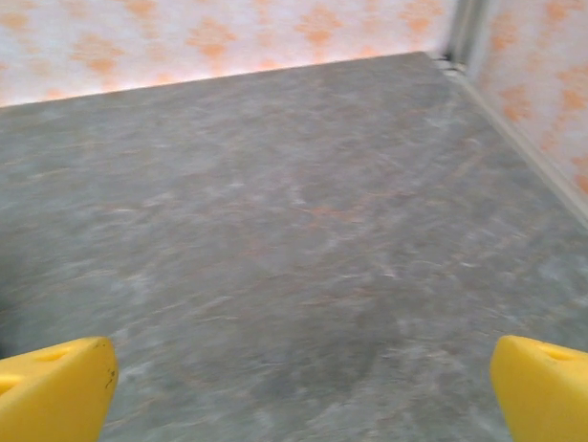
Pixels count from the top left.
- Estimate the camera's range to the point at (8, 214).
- About 340 mm.
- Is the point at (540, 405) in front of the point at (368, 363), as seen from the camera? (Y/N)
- Y.
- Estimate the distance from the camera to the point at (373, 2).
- About 479 mm.
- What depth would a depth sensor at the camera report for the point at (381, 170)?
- About 350 mm.
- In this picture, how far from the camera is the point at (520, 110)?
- About 454 mm.
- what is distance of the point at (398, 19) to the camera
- About 500 mm.
